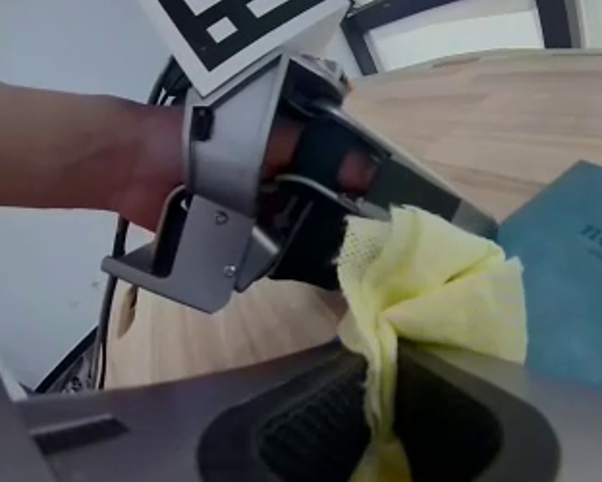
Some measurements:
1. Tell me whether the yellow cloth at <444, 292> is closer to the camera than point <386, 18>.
Yes
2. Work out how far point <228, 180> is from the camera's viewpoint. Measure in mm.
Roughly 102 millimetres
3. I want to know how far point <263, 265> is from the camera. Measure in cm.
Roughly 12.7 centimetres
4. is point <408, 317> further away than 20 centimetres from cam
No
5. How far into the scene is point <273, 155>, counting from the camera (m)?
Roughly 0.113 metres
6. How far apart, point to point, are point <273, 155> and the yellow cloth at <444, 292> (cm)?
Roughly 8.3 centimetres
